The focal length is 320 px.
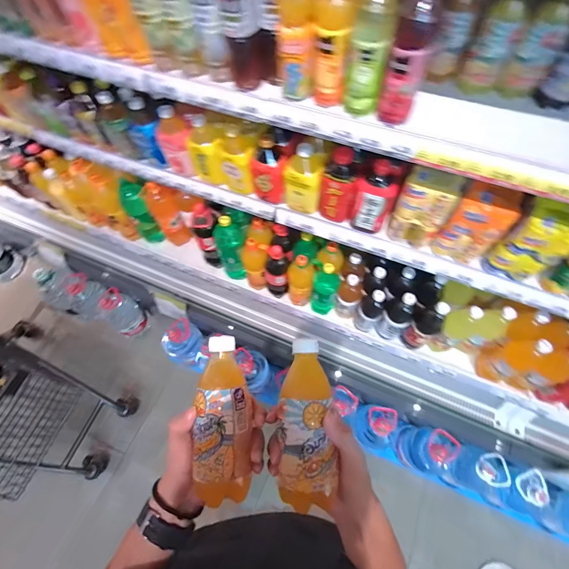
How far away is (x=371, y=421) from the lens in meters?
1.138

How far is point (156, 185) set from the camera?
1.107 m

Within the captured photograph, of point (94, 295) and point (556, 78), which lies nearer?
point (556, 78)

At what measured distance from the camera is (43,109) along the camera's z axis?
3.318 ft

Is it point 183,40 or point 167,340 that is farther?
point 167,340

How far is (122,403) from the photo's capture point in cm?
136.3

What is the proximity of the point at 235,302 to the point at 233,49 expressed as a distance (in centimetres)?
88.8

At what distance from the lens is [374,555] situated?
344mm

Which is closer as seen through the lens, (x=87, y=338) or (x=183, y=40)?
(x=183, y=40)

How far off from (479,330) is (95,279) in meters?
1.657

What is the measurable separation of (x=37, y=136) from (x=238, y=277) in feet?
2.859

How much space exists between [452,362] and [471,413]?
8.50 inches

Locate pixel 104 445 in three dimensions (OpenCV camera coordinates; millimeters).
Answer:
(-811, 724, 1435)

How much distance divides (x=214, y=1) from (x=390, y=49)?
30.6 cm

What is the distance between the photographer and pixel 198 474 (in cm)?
33.6

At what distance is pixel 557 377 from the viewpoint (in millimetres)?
908

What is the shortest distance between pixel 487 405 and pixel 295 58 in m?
1.213

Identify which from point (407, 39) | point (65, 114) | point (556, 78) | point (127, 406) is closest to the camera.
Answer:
point (407, 39)

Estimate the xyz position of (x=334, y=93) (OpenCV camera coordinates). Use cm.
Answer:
(9.2, -34.9, 58.3)

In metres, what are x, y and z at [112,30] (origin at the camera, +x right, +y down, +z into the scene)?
(-0.362, -0.534, 0.672)

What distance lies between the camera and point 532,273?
0.744 metres

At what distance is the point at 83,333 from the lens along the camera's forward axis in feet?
4.989

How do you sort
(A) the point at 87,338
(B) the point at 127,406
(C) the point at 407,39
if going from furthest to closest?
(A) the point at 87,338, (B) the point at 127,406, (C) the point at 407,39
